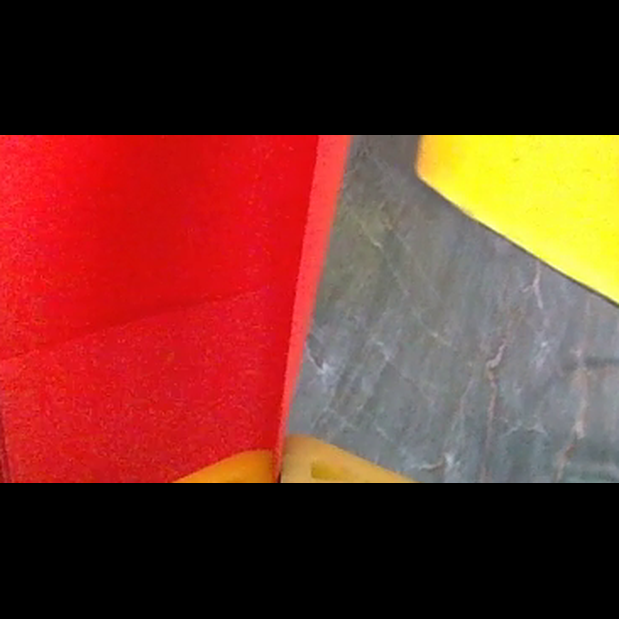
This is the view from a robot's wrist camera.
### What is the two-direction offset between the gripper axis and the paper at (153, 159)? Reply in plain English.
The planar move that aligns the end effector with the paper at (153, 159) is 0.8 inches left and 1.4 inches up.

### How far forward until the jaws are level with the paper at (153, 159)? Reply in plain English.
The fingertips would come level with the paper at (153, 159) after a forward move of 1.1 inches.

